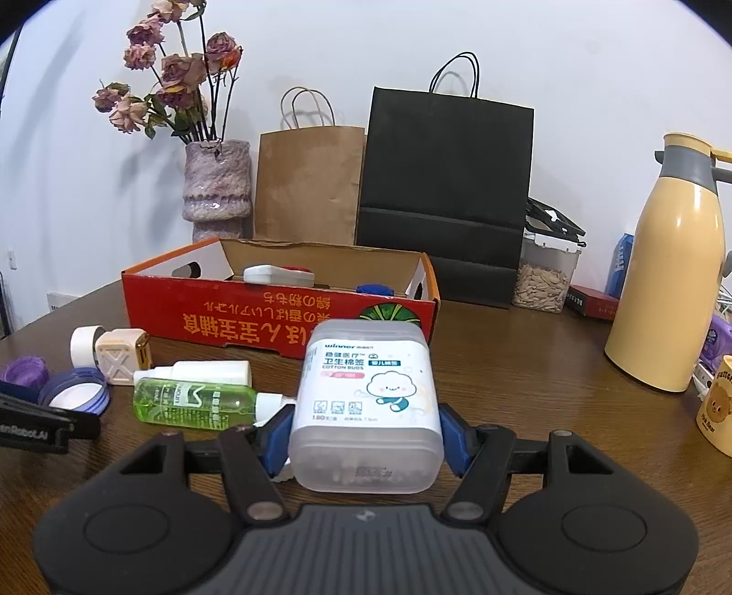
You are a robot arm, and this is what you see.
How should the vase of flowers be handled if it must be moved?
Grip the vase firmly by its body and keep it upright, avoiding contact with the delicate blooms.

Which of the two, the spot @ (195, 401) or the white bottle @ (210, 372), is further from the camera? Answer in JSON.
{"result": "white bottle"}

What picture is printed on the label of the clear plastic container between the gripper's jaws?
A smiling cartoon cloud character

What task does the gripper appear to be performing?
It appears to be grasping a plastic box of cotton buds among the items on a table.

